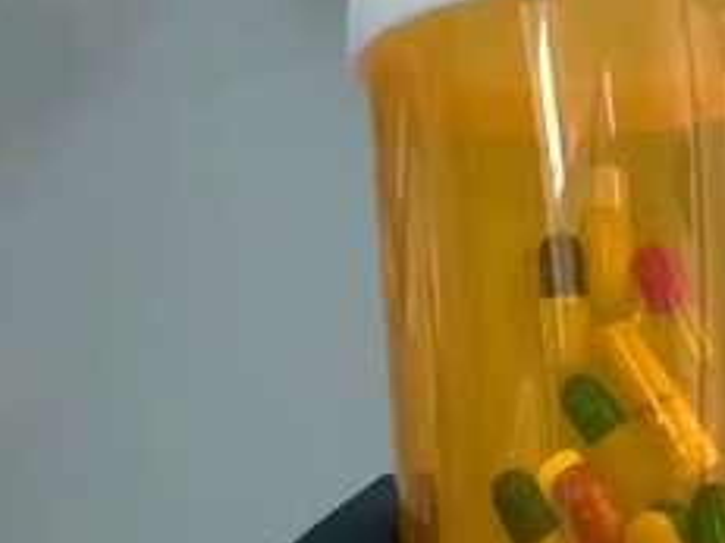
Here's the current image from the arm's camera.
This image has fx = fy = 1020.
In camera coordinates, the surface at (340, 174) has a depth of 495mm.
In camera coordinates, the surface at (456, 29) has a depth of 85mm.
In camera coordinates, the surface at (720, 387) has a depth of 79mm.
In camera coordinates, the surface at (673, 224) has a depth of 80mm.
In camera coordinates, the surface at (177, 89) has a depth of 556mm.
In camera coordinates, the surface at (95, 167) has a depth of 549mm.
